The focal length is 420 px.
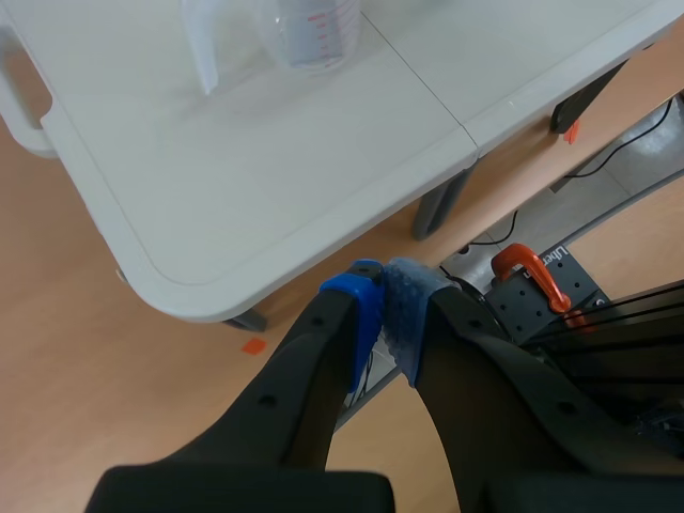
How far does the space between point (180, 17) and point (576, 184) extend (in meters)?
1.239

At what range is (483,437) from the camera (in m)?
0.081

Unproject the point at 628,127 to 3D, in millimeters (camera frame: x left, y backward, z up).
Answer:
(-389, -570, 188)

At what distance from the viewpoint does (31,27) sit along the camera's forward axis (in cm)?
36.4

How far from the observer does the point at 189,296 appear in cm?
30.1

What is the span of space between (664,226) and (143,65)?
0.601 metres

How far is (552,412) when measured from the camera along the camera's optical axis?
0.214 feet

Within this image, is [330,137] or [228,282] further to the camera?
[330,137]

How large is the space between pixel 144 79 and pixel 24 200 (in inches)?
13.41

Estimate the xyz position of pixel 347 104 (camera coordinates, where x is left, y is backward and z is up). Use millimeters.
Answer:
(-2, -338, 130)

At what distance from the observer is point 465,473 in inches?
3.49

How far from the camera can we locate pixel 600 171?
1.274m

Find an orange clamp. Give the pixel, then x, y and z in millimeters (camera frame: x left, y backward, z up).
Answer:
[544,279], at (-230, -483, -17)

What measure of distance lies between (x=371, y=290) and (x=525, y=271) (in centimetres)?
43.5

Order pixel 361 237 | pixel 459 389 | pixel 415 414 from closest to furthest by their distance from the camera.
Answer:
pixel 459 389, pixel 415 414, pixel 361 237

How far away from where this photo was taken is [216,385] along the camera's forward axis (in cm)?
49.1

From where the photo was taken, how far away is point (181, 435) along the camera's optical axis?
477 millimetres

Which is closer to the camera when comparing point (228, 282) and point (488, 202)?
point (228, 282)
